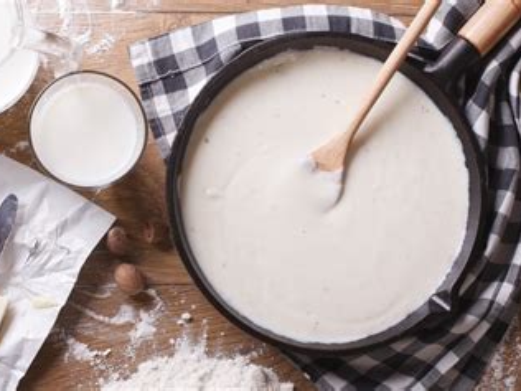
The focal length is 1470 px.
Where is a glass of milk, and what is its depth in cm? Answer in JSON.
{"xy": [88, 129], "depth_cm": 117.7}
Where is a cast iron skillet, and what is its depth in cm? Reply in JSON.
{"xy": [427, 86], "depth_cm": 112.3}
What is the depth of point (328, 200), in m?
1.124
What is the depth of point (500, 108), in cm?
117.9
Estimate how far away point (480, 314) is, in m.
1.161
